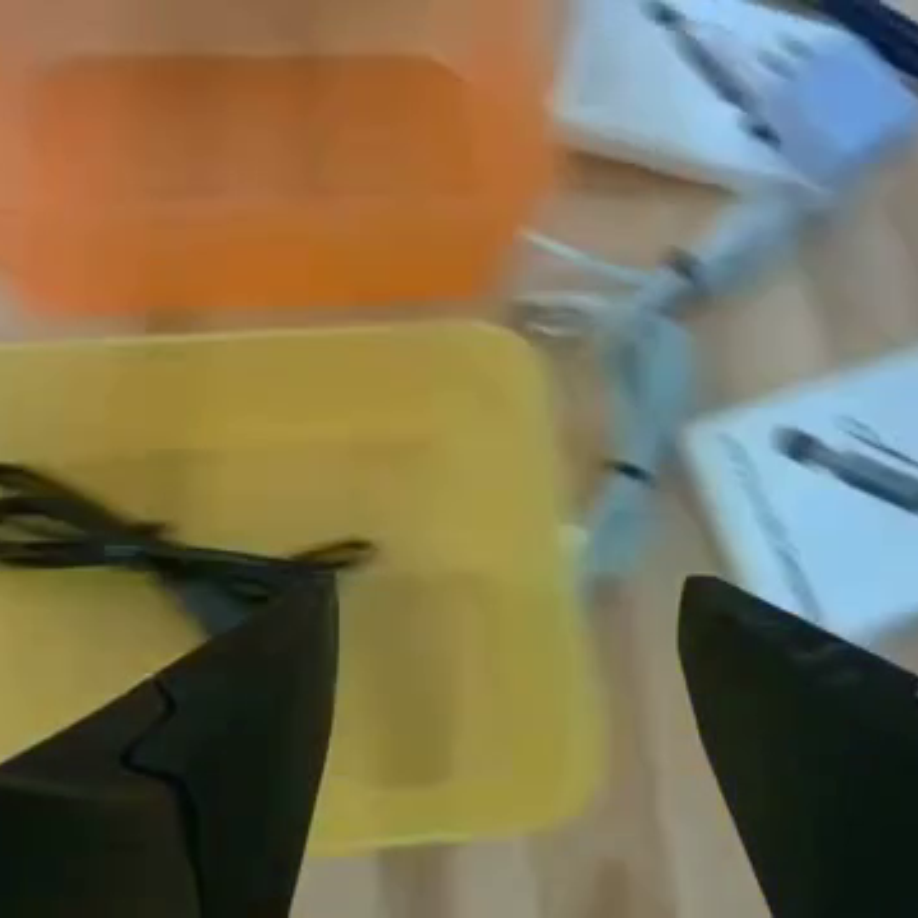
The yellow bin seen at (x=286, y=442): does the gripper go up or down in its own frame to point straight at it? Down.
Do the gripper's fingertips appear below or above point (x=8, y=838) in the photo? Above.
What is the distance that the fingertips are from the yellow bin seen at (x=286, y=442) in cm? Approximately 17.4 cm.
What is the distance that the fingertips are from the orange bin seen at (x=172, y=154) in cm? Approximately 26.0 cm.
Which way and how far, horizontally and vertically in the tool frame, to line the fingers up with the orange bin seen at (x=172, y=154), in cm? Left: 10.9 cm, then up: 6.0 cm.
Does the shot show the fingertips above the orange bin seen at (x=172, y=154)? No.
